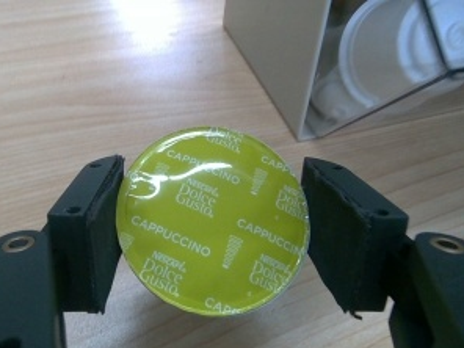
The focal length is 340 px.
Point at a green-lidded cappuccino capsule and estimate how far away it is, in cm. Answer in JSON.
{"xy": [212, 217], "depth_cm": 8.3}
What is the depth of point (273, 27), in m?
0.193
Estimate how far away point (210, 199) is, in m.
0.084
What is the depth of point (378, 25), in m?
0.133
